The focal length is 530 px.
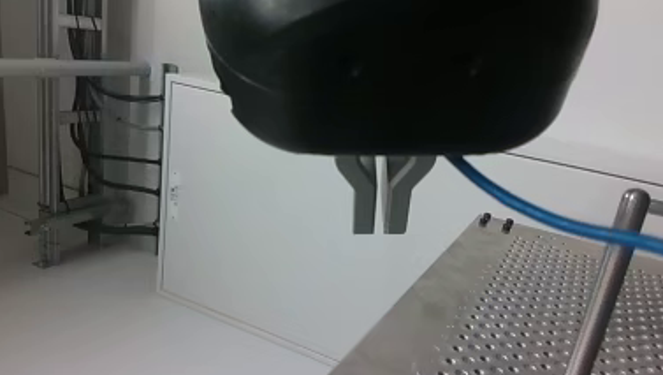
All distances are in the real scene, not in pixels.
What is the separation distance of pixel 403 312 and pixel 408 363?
0.234 ft

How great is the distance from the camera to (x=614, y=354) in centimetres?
41.4

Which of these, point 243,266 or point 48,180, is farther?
point 48,180

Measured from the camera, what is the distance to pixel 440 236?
126.3cm

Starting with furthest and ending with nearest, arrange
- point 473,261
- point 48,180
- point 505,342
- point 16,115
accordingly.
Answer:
point 16,115, point 48,180, point 473,261, point 505,342

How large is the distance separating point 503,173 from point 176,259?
1036 mm

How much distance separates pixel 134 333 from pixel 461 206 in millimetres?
963

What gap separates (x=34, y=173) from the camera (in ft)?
7.424

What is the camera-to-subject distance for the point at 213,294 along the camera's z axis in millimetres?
1629

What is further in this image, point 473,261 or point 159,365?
point 159,365

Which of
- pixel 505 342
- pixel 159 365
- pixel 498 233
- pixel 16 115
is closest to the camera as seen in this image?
pixel 505 342

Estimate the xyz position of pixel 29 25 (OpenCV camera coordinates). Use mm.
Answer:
(-1193, -638, 2145)

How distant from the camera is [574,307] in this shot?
49.0 centimetres

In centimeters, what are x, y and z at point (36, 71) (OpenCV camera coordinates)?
(-80.4, -31.6, 147.9)

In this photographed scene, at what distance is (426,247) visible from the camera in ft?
4.217

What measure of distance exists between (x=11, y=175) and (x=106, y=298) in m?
1.040

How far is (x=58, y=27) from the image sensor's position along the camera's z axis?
1664 millimetres

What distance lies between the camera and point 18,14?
7.087 ft

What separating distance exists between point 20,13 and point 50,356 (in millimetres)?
1469

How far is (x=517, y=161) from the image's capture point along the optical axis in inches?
45.22

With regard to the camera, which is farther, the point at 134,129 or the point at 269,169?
the point at 134,129

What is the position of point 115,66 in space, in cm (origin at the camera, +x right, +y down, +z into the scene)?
(-69.1, -38.8, 173.3)

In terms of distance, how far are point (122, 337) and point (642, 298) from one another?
52.41 inches
